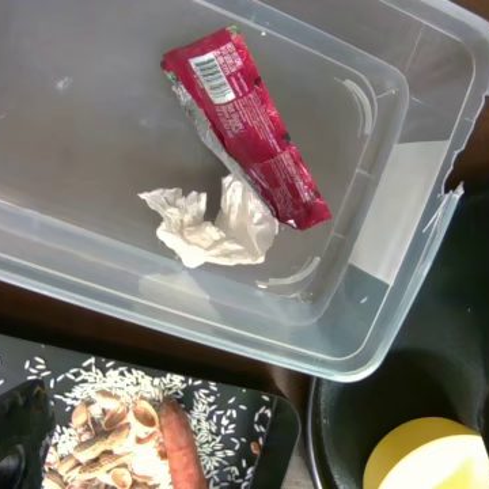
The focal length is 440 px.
Hey, how wide's the red wrapper at (209, 67)? 4.4 centimeters
i need the depth for the white tissue at (231, 242) 27.3 centimeters
How far does the red wrapper at (209, 67) extend at its longest? 12.7 centimeters
